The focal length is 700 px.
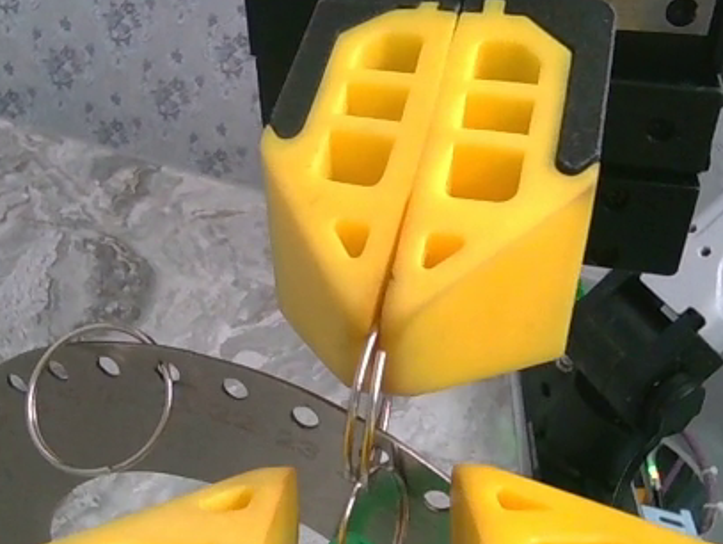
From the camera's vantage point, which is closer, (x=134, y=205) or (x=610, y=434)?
(x=610, y=434)

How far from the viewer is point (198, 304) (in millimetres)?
531

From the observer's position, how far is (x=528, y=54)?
112 millimetres

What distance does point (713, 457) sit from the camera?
21.46 inches

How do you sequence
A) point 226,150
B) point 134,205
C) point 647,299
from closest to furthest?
point 647,299, point 134,205, point 226,150

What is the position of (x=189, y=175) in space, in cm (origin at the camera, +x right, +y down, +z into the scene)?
(-16.7, -9.4, 67.2)

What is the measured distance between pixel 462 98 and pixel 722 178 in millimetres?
663

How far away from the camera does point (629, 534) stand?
7.1 centimetres

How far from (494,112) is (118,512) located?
0.349 meters

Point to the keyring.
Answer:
(368,384)

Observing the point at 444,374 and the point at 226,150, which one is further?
the point at 226,150

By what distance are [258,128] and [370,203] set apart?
0.659 meters

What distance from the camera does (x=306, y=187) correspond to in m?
0.101

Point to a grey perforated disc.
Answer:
(0, 431)

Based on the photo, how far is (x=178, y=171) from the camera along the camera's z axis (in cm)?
67.2

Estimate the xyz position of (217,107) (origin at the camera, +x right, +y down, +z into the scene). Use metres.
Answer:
(-0.151, -0.172, 0.724)

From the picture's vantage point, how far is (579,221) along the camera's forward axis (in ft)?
0.321

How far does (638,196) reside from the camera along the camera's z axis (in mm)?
152

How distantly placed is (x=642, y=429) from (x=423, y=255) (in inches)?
15.18
